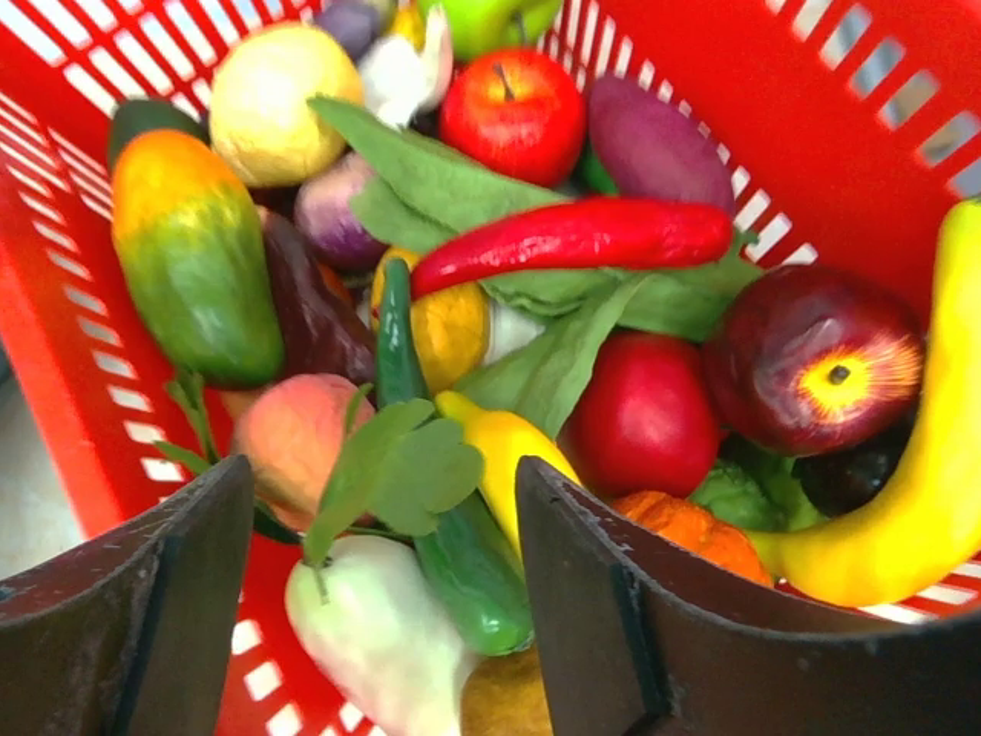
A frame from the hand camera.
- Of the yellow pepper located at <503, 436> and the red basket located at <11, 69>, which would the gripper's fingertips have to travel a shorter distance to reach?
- The yellow pepper.
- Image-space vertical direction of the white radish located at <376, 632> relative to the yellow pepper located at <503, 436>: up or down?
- Down.
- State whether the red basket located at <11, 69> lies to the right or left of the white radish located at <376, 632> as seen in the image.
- Left.
